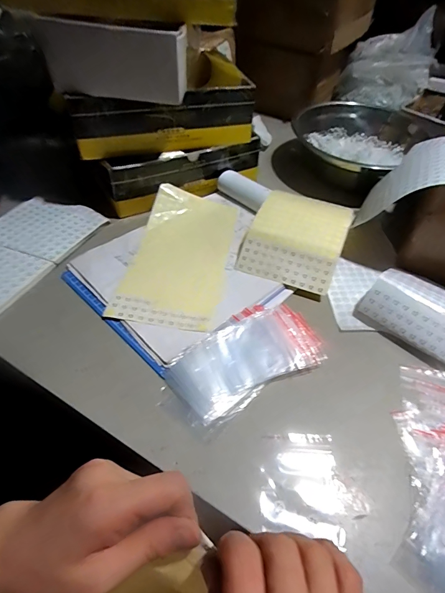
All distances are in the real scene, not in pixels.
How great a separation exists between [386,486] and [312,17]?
2.536ft

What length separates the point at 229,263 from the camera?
1.553ft

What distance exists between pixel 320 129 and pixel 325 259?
14.34 inches

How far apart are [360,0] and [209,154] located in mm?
458

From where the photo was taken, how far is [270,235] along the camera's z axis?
469 mm

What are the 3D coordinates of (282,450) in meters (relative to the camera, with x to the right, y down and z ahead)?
(0.056, 0.145, 0.309)

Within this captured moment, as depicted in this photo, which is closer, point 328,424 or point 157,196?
point 328,424

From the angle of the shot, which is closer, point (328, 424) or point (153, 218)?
point (328, 424)

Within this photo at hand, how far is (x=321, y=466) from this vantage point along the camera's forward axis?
30.1 cm

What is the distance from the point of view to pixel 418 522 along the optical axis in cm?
26.4

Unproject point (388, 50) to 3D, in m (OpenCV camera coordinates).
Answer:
(0.341, -0.496, 0.756)

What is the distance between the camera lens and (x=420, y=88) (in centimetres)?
75.1

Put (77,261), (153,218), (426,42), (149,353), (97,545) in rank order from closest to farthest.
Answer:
(97,545)
(149,353)
(77,261)
(153,218)
(426,42)

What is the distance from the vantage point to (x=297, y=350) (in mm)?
370

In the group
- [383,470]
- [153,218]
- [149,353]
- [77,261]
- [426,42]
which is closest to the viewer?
[383,470]

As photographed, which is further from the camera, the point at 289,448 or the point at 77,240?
the point at 77,240

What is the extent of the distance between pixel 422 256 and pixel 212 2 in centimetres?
38.5

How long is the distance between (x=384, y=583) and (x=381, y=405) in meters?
0.154

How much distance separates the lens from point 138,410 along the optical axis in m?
0.337

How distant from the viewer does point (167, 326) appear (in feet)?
1.297

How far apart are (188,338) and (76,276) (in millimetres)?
171

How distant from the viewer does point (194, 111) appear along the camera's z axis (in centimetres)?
49.5

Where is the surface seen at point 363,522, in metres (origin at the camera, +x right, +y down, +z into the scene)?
(0.120, 0.192, 0.270)
